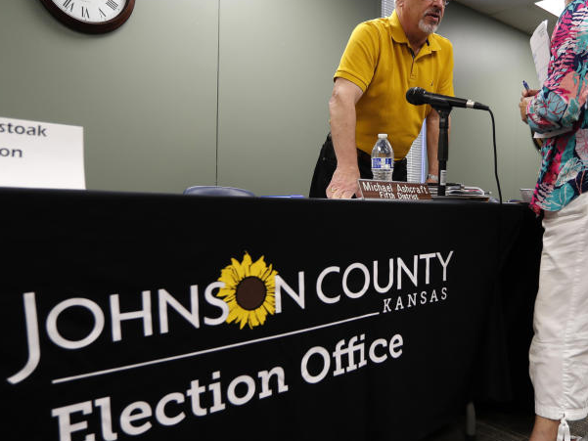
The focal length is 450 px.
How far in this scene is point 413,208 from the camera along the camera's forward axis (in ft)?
3.49

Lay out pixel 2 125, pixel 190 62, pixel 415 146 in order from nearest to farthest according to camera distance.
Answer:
pixel 2 125 < pixel 190 62 < pixel 415 146

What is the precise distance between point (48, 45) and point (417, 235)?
215cm

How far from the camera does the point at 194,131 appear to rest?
2.75 meters

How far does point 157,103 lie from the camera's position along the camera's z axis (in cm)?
265

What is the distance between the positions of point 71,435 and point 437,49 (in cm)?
161

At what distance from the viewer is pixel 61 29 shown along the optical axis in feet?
7.80

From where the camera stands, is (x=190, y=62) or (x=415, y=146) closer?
(x=190, y=62)

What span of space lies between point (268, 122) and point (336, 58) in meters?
0.77

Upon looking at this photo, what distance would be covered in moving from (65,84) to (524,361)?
2421 mm

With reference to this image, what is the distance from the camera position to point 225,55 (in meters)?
2.83

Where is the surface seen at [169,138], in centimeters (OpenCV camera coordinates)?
(-69, -47, 269)

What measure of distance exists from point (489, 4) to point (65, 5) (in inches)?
131

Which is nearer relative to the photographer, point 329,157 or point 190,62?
point 329,157

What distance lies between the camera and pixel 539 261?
1.34 m

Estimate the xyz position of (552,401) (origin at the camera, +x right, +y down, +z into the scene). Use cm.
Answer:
(62, 43, 101)

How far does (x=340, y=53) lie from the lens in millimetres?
3302

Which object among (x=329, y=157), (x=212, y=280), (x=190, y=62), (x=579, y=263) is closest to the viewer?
(x=212, y=280)

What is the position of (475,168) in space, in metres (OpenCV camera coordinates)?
(1.76, -0.50, 4.11)

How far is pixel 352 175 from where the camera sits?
4.54 feet

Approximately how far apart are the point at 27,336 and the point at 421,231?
80 cm

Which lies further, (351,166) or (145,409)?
(351,166)

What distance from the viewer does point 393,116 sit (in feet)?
5.22
